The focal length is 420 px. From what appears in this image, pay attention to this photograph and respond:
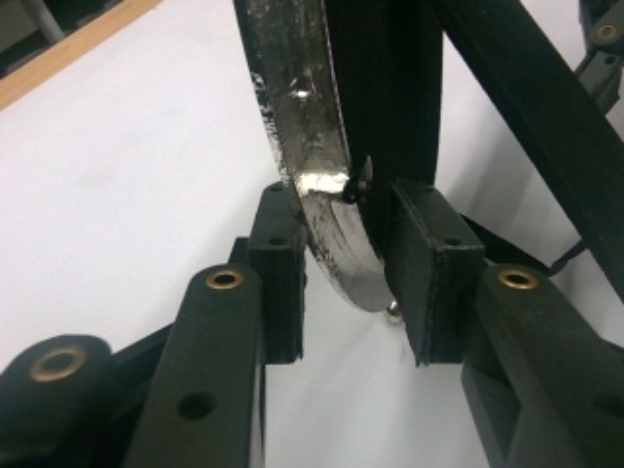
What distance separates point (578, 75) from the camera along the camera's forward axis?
0.460 feet

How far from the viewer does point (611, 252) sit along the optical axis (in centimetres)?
11.3

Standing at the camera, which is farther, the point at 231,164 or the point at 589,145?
the point at 231,164

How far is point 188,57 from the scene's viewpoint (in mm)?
334

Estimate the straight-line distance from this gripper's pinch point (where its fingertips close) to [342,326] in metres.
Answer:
0.073

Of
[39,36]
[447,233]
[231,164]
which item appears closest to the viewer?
[447,233]

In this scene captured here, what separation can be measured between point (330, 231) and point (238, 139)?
0.182 m

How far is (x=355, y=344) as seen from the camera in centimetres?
16.2

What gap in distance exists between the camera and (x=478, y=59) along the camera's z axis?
104 mm

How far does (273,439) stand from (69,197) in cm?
18.5

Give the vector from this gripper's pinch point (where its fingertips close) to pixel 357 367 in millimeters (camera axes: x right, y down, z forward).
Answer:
(10, 54, 49)

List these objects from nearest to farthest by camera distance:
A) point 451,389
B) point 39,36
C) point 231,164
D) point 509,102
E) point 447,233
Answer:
point 447,233 → point 509,102 → point 451,389 → point 231,164 → point 39,36

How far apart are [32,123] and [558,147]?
0.334 meters

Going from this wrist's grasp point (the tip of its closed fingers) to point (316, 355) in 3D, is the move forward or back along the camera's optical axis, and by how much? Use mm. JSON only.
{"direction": "forward", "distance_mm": 54}

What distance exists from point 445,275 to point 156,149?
227 mm

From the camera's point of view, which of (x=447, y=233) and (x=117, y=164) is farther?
(x=117, y=164)

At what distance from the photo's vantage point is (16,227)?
23.5cm

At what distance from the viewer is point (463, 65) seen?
272 mm

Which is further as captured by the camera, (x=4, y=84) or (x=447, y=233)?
(x=4, y=84)

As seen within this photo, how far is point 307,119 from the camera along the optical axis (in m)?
0.078

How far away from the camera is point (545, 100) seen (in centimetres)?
11.6

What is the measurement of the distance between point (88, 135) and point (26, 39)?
174.8cm

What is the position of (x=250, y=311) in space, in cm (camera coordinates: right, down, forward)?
(-1.0, 1.2, 6.9)

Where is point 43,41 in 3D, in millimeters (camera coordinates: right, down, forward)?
(-1039, -746, 1656)

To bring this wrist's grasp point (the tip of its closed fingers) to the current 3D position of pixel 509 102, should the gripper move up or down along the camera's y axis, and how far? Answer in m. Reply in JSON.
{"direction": "up", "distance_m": 0.029}

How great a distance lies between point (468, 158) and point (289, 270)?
6.49 inches

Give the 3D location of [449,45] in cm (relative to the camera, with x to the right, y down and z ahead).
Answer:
(9.5, -12.9, 28.7)
